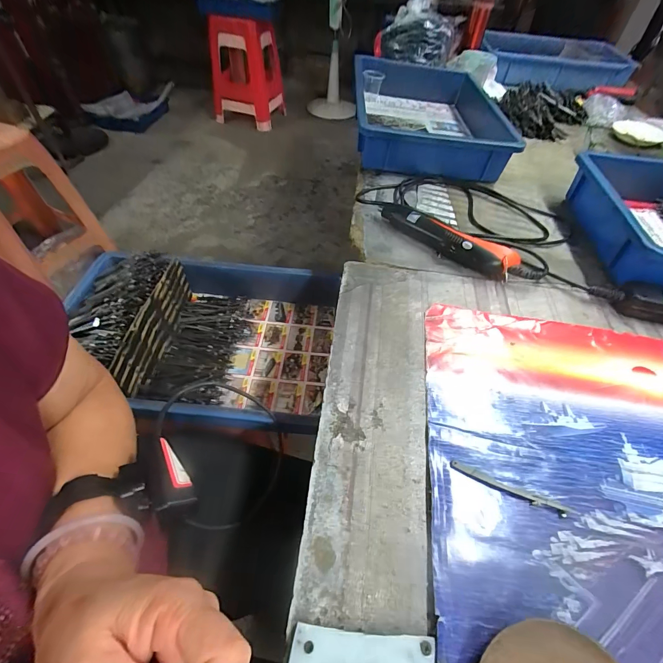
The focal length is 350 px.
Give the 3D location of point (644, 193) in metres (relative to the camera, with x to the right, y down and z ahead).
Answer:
(0.558, -0.245, 0.613)

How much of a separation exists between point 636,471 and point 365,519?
0.837ft

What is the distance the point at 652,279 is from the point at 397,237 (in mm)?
331

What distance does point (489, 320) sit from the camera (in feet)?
1.39

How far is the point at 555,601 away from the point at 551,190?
645mm

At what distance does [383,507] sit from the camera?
0.925ft

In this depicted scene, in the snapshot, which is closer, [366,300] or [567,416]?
[567,416]

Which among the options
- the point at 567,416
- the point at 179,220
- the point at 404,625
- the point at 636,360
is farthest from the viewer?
the point at 179,220

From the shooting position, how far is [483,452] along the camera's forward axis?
1.026 feet

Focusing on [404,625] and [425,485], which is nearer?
[404,625]

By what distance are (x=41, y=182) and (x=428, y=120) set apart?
150.3 cm

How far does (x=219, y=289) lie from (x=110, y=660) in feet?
1.85

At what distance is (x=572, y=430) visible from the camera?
333 mm

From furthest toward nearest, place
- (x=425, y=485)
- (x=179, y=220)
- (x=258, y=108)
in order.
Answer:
(x=258, y=108), (x=179, y=220), (x=425, y=485)

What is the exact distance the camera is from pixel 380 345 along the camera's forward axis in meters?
0.39

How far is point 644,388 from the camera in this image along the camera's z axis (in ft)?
1.22

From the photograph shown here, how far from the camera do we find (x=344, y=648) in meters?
0.22

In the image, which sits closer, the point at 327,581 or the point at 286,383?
the point at 327,581

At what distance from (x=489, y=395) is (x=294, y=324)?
37.3 cm

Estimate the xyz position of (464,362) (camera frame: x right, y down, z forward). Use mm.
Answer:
(146, 35, 378)

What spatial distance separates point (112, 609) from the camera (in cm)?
16.6

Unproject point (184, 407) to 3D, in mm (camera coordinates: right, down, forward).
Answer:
(-183, 97, 441)

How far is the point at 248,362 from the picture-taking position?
580 mm
